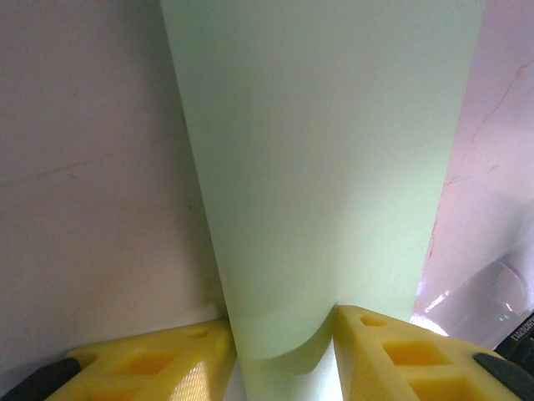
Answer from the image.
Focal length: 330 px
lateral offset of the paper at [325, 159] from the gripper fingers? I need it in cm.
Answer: right by 1.1
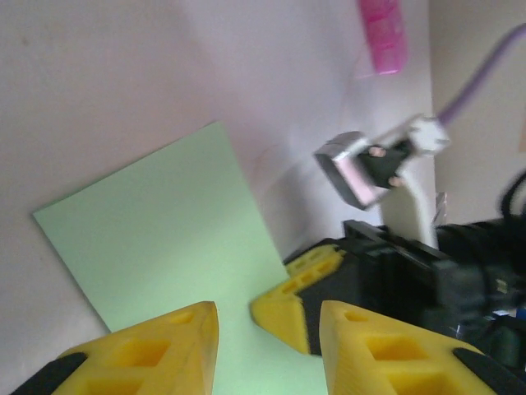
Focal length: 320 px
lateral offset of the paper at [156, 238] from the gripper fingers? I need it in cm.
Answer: left by 5.3
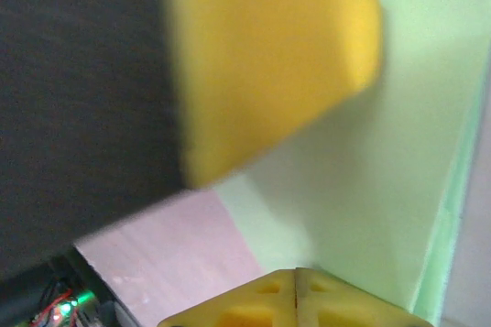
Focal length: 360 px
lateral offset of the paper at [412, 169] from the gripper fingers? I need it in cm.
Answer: right by 2.3
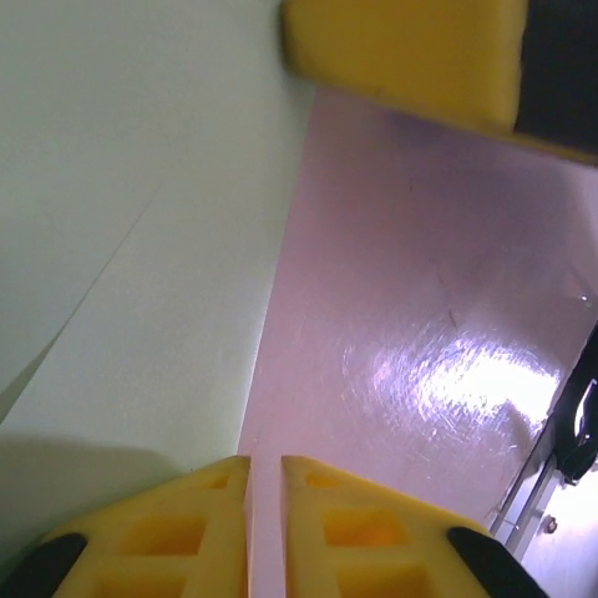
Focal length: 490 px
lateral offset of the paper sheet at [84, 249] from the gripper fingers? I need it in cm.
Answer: left by 2.7
